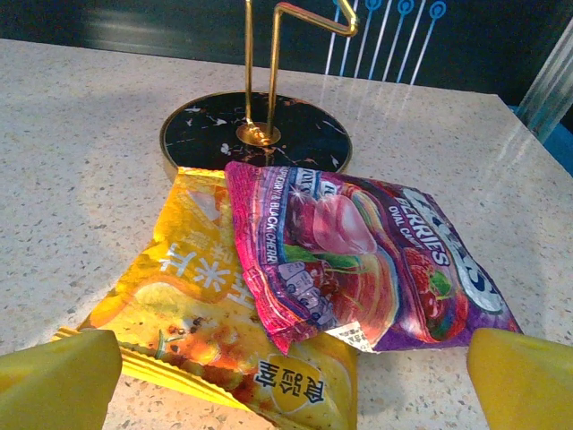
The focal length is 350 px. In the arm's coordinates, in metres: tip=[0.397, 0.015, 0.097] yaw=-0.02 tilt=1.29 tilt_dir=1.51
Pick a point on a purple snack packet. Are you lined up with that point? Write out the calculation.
Purple snack packet: pixel (358, 261)
Going straight down, the gripper lands at: (273, 424)
Offset right in the picture ≈ 0.035 m
Offset up in the picture ≈ 0.060 m
Picture right, in the arm's axes = (cos(yaw), sin(yaw)) = (cos(-0.02), sin(-0.02)) = (1.000, -0.020)
Picture up, in the arm's axes = (-sin(yaw), cos(yaw)) = (0.020, 1.000)
Move = offset right × picture right + offset up × picture up = 0.035 × (1.000, -0.020) + 0.060 × (0.020, 1.000) = (0.036, 0.059) m
Goal = tip + move = (0.397, 0.015) + (0.036, 0.059) = (0.433, 0.074) m
Length of the move = √(0.036² + 0.059²) = 0.069 m
Lined up (within 0.02 m)? 0.069 ≥ 0.02, so no
